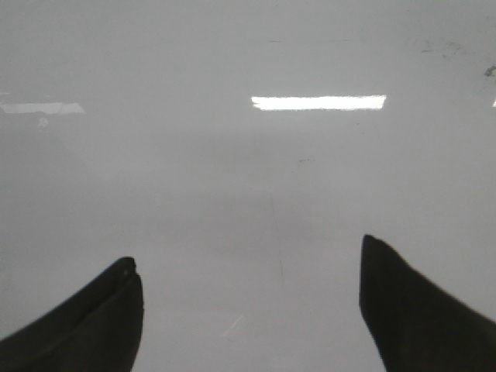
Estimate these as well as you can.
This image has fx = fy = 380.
Is the board at 233,178 found on the right side of the jaws from the camera's view? Nope
How far ahead, along the approach direction, is the board at 233,178 from the gripper fingers (cm)? 21.9 centimetres
